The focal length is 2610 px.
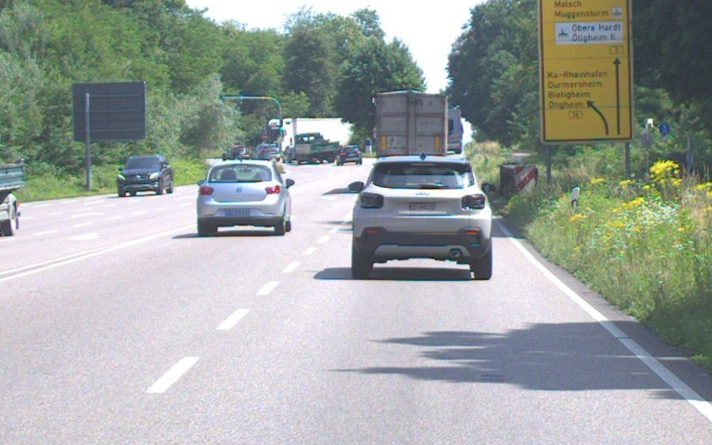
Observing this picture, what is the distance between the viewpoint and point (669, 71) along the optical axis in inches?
2298

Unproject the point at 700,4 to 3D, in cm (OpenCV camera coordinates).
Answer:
(740, -467, 5580)

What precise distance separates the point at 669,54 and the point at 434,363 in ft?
134

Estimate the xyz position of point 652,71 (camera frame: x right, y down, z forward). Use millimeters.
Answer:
(6659, -3353, 58325)

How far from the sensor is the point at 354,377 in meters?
17.5

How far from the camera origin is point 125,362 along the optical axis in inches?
727

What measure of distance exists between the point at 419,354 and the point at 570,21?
129 ft

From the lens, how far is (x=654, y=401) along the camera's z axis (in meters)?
16.1

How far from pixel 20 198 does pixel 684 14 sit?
50.2ft

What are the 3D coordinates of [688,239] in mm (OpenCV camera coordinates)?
(3409, 182, 26697)

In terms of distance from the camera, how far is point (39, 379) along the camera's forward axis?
17079 millimetres

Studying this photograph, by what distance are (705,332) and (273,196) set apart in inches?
1070

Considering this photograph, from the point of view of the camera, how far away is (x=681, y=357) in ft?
64.4

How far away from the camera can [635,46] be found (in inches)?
2297

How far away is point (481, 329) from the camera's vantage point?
73.4ft

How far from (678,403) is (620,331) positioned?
6.46 metres

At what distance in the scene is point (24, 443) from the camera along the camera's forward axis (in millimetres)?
13449
